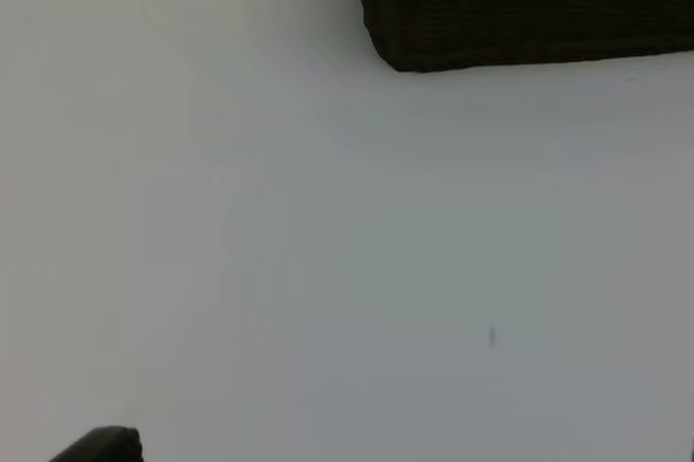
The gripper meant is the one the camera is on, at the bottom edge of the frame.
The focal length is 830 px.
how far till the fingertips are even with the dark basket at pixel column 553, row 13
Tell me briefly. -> Roughly 394mm ahead of the tips.
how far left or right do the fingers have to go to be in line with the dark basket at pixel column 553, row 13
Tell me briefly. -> Should be 90mm to the right.
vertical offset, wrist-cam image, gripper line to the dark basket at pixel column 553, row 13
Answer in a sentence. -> The dark basket at pixel column 553, row 13 is 12mm up.
